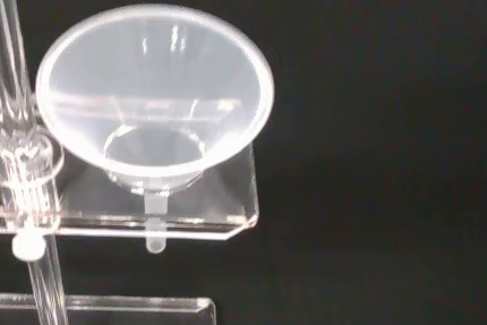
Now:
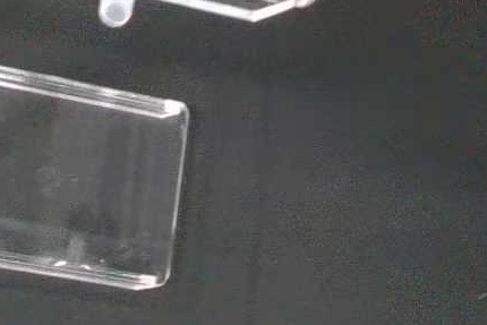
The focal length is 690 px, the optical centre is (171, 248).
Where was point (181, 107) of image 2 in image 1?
[209, 301]
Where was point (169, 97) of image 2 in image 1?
[199, 296]
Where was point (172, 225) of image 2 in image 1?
out of view
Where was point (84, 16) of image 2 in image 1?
[131, 252]
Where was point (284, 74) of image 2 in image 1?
[281, 266]
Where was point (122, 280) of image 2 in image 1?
out of view
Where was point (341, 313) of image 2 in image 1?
out of view
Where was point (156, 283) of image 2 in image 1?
out of view
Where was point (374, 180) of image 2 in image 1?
out of view
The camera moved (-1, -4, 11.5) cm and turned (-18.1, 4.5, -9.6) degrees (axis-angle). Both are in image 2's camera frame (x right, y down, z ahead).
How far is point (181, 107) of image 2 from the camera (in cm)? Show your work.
Same point in image 1: (209, 301)
Lens distortion: small
Without the rotation = (209, 301) rotated by (18.1, -4.5, 9.6) degrees = (164, 82)
Disparity in y = 82 - 107 = -25 px
Pixels from centre = 82 - 248 = -166 px
Depth = (focal length * move down - pixels from centre * move ahead) / disparity = (690 * (-4) - (-166) * 11.5) / (-25) = (-2760 - (-1909)) / (-25) = -851 / (-25) = 34.0 cm
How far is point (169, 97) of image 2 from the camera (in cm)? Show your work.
Same point in image 1: (199, 296)
Lens distortion: small
Without the rotation = (199, 296) rotated by (18.1, -4.5, 9.6) degrees = (155, 75)
Disparity in y = 75 - 97 = -22 px
Pixels from centre = 75 - 248 = -173 px
Depth = (focal length * move down - pixels from centre * move ahead) / disparity = (690 * (-4) - (-173) * 11.5) / (-22) = (-2760 - (-1989.5)) / (-22) = -770.5 / (-22) = 35.0 cm
